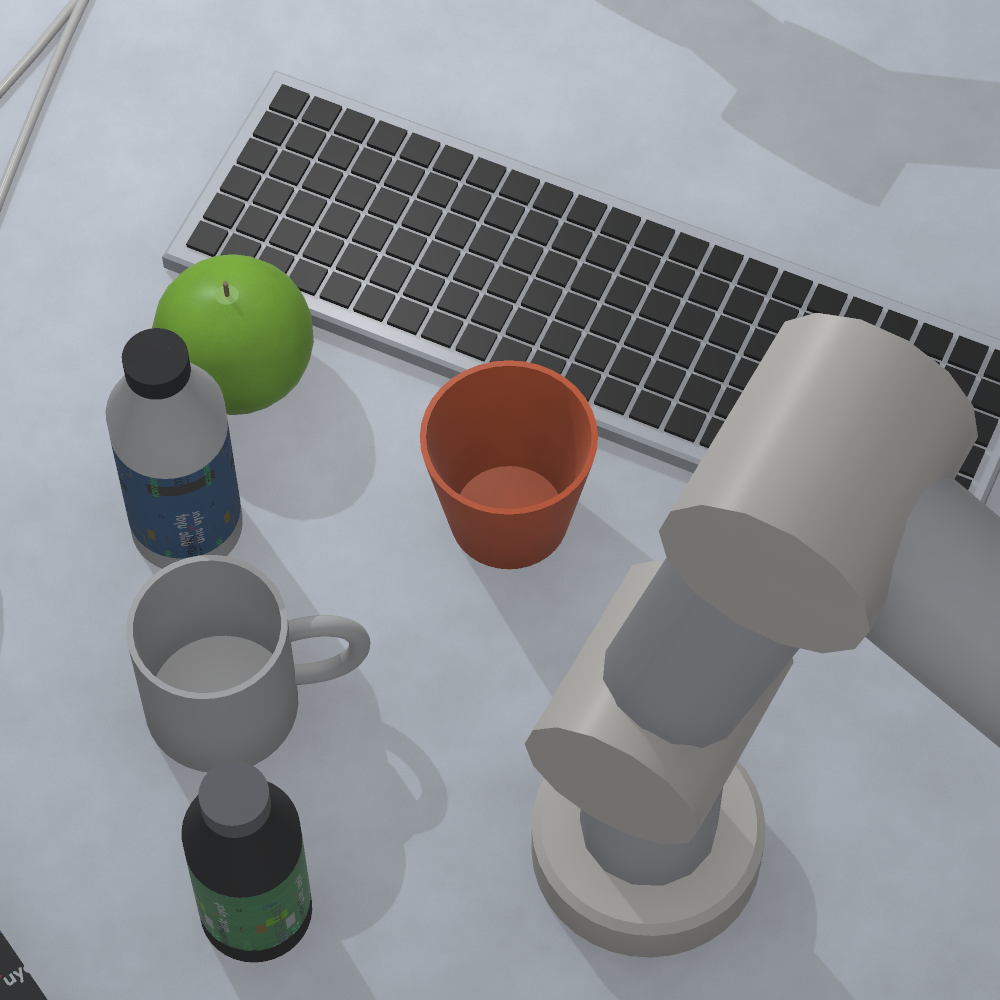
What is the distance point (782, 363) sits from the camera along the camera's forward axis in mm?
1102

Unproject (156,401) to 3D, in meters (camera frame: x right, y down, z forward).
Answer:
(-0.155, -0.045, 1.429)

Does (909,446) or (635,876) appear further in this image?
(635,876)

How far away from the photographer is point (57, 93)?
1.685 meters

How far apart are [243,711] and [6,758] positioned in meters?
0.132

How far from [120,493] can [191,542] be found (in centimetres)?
6.6

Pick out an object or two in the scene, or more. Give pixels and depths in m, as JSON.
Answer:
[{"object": "mug", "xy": [220, 649], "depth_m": 1.519}]

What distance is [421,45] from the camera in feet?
5.574

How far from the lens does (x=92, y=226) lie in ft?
5.391

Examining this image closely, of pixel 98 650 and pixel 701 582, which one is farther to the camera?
pixel 98 650

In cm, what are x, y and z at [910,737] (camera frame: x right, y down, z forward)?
(19.5, 11.3, 149.9)

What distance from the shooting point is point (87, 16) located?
1.710 m

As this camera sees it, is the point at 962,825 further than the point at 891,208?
No

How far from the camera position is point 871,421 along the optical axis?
1080mm

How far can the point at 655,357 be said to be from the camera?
1.586 m

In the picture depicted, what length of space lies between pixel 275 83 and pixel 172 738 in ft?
1.274

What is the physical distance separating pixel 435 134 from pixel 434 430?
0.217 m

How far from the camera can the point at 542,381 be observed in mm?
1512
